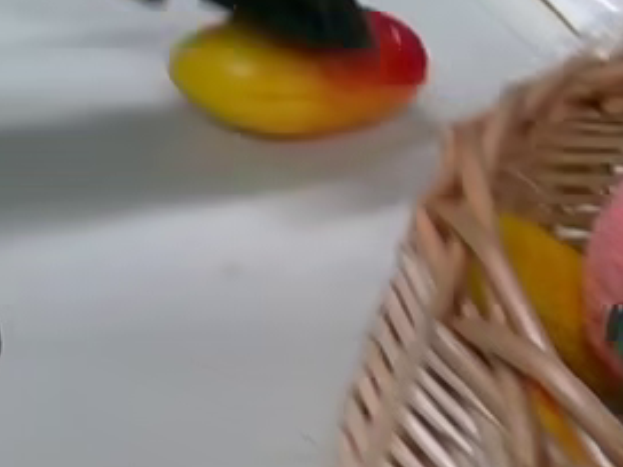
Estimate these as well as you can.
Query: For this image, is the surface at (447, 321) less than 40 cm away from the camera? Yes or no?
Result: yes
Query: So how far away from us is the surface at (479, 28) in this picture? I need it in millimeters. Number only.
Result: 528
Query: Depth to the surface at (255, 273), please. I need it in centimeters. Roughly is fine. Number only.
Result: 31
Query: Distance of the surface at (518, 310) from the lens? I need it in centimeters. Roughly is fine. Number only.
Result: 16
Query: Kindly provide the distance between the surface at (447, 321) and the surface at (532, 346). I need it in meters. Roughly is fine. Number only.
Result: 0.02
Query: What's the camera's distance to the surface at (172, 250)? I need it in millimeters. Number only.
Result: 307
